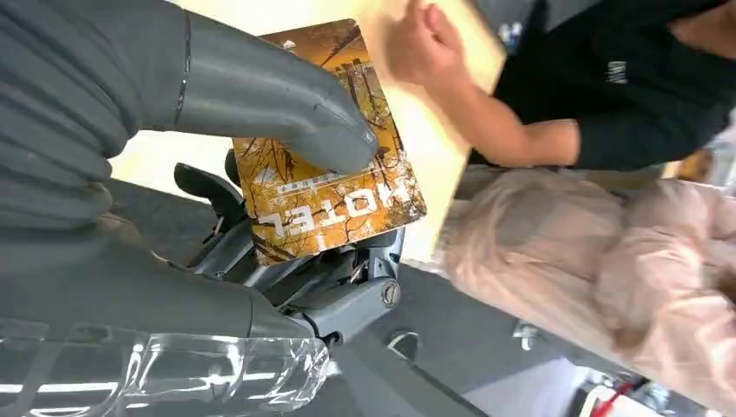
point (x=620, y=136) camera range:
0.59m
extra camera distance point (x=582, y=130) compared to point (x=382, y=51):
0.16m
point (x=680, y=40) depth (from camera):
0.58m
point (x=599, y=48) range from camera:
0.64m
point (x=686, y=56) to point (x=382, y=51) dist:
0.50m
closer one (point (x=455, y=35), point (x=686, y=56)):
Point (x=455, y=35)
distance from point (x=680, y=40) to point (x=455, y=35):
0.44m
